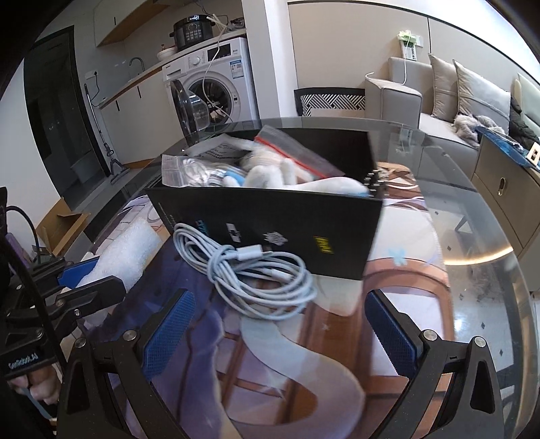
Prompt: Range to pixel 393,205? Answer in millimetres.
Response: 201

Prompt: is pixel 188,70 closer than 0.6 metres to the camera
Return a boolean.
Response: False

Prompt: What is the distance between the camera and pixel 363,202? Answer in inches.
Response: 3.9

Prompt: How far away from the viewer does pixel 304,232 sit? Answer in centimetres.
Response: 12.7

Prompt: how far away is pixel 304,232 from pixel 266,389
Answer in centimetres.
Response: 10.2

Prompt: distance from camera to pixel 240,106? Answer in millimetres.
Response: 1016

